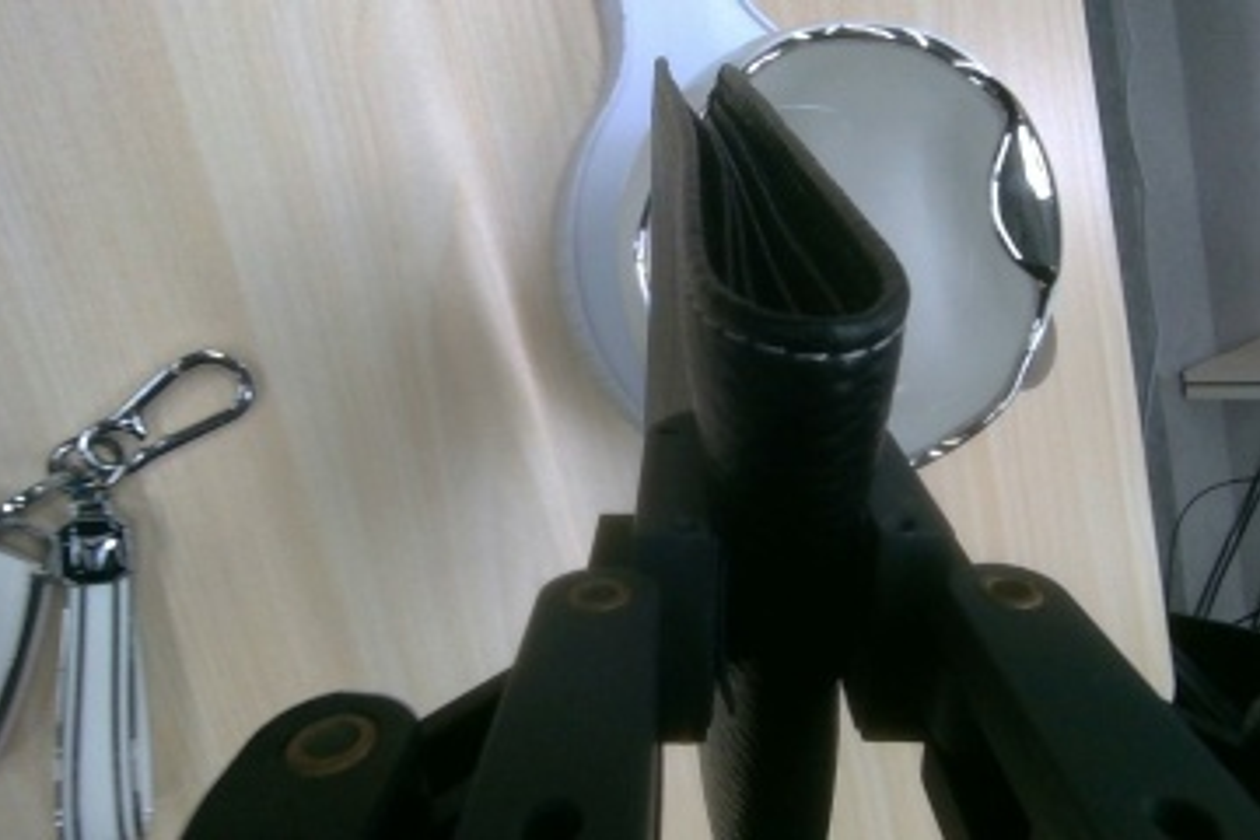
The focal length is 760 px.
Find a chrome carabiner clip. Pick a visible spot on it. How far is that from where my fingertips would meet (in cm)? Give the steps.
Where the fingertips would meet: pixel (751, 464), depth ≈ 11.2 cm
Chrome carabiner clip: pixel (92, 456), depth ≈ 21.0 cm
Forward = object depth - fingertip depth = 21.0 - 11.2 = 9.8 cm
Right of the fingertips ≈ -17.6 cm
Down from the fingertips ≈ 0.4 cm
Distance = sqrt(forward^2 + right^2 + down^2) = sqrt(9.8^2 + (-17.6)^2 + 0.4^2) = 20.1 cm
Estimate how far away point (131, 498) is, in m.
0.216
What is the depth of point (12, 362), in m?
0.203
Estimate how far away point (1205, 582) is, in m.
1.510
